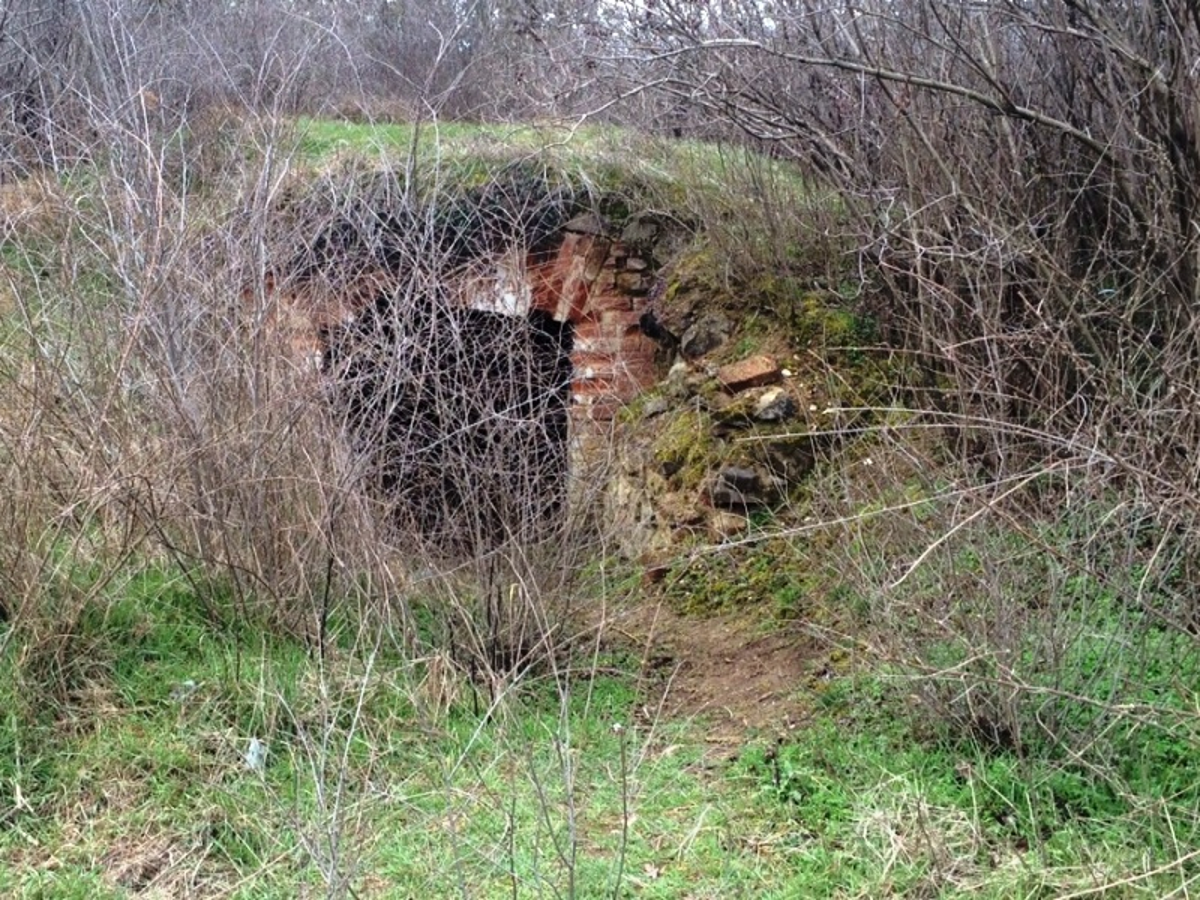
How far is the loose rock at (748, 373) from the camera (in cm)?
658.2
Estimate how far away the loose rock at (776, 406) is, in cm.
639.8
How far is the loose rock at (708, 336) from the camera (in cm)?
705.9
